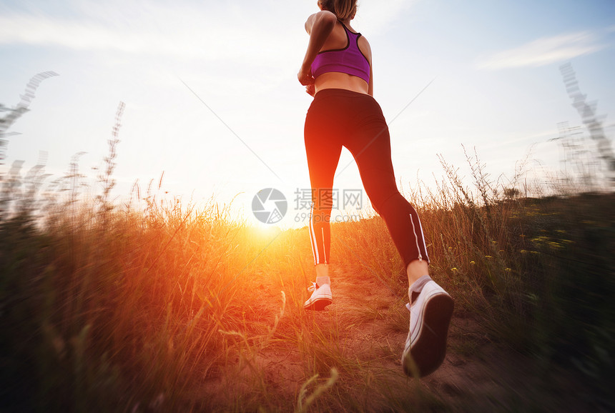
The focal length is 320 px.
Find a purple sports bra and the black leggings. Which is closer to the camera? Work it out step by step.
Purple sports bra: pixel (343, 59), depth ≈ 133.8 cm
Black leggings: pixel (371, 161), depth ≈ 116.6 cm
Comparison: 116.6 < 133.8
Closer to the camera: black leggings
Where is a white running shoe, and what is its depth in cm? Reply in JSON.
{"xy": [427, 331], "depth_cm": 86.9}
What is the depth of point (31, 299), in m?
0.830
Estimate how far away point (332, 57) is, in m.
1.339
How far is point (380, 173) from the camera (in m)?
1.137
